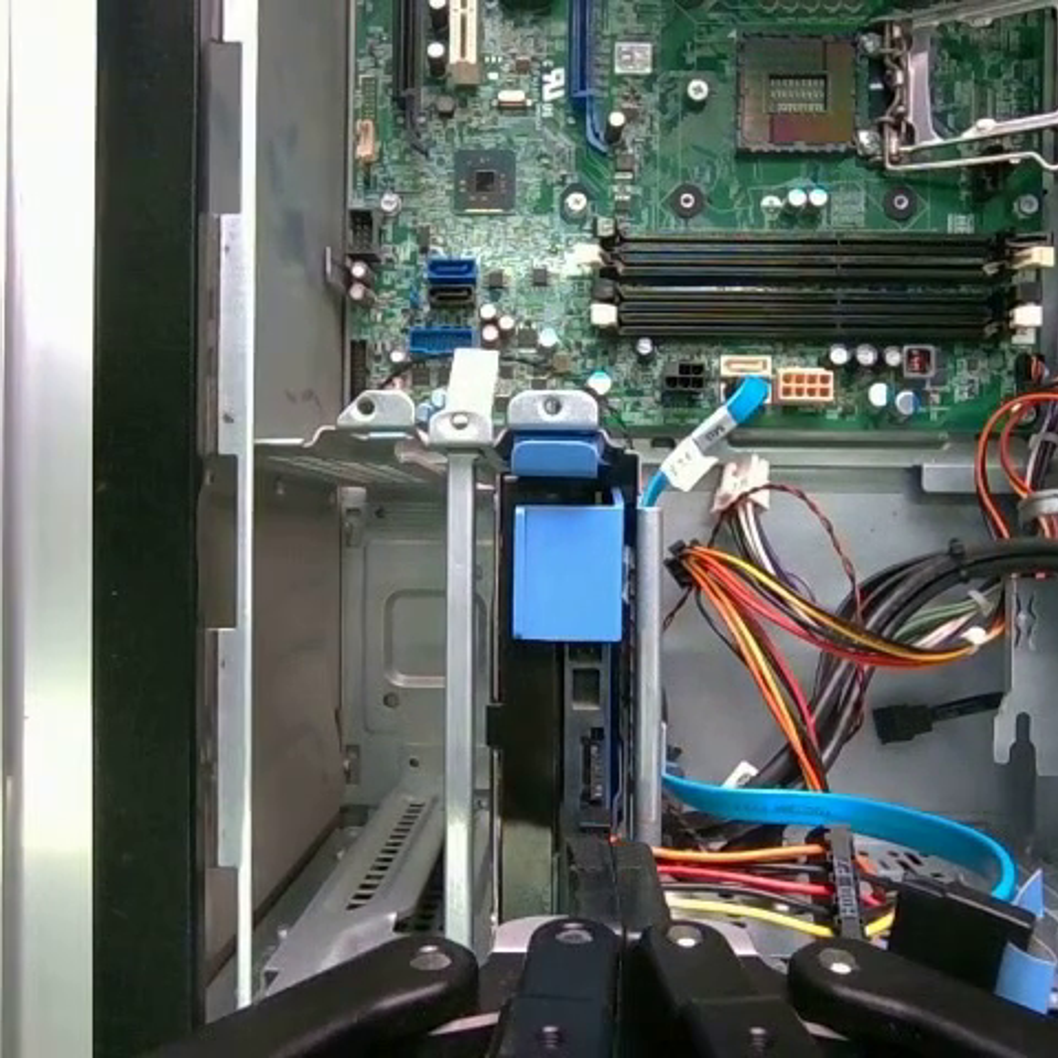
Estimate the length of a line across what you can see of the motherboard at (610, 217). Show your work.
Actual size: about 24.2 cm
Edges: (351, 217), (1041, 217)
Size in the image = 1041 - 351 = 690 px
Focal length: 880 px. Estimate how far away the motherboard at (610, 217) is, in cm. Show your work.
Depth = focal length * actual size / size in the image = 880 * 24.2 / 690 = 30.9 cm
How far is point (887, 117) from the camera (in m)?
0.30
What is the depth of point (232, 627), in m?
0.16
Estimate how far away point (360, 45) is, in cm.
30.9
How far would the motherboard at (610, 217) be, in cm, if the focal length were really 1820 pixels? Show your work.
Depth = focal length * actual size / size in the image = 1820 * 24.2 / 690 = 63.8 cm
